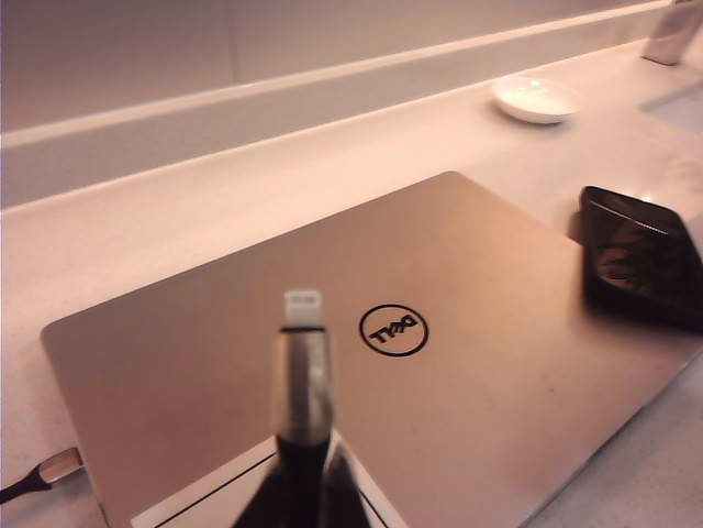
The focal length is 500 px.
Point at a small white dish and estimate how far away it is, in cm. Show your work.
Position in the image: (535, 98)
Edge pixels: (494, 96), (576, 104)
Size in the image = √((576 − 494)² + (104 − 96)²) = 82 px
Real size ≈ 9.7 cm
Distance from the camera = focal length × real size / size in the image = 500 × 9.7 / 82 = 59.1 cm
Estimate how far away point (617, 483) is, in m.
0.245
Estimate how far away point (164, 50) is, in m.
0.403
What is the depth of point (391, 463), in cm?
22.6
